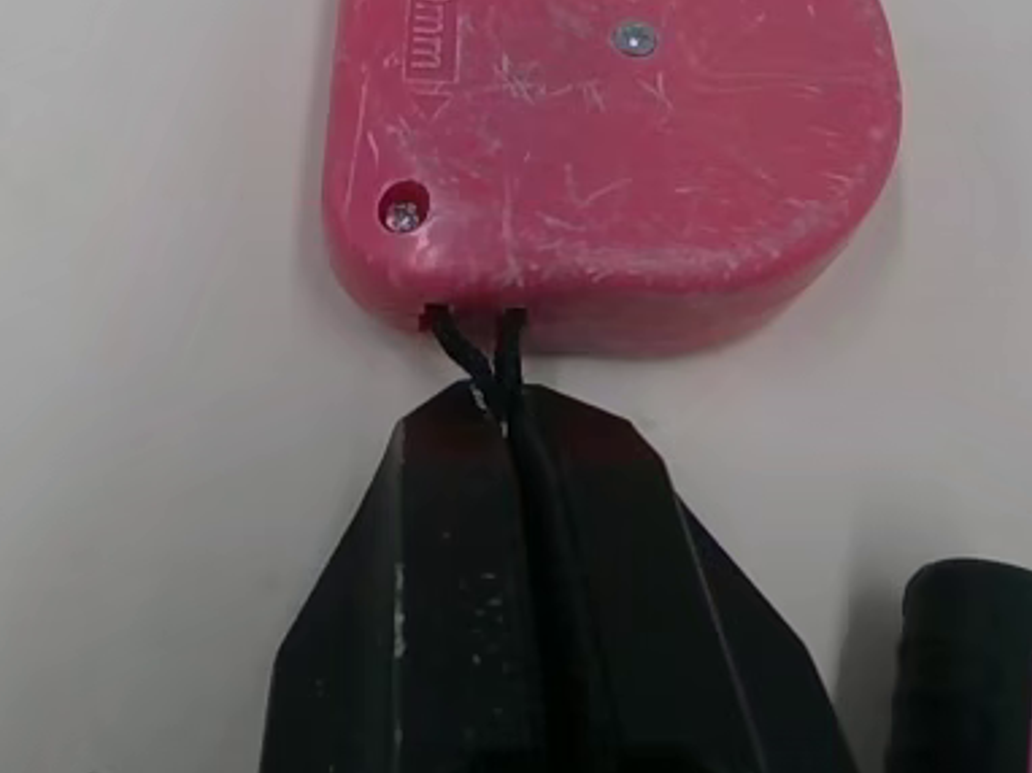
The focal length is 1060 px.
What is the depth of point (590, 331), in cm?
10.2
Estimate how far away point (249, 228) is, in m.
0.114
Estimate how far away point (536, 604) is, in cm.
7.0
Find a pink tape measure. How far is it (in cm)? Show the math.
Location: (620, 85)
Opposite edges: (330, 82), (902, 110)
Apparent size = √((902 − 330)² + (110 − 82)²) = 573 px
Actual size ≈ 5.7 cm
Depth = focal length × actual size / apparent size = 1060 × 5.7 / 573 = 10.5 cm
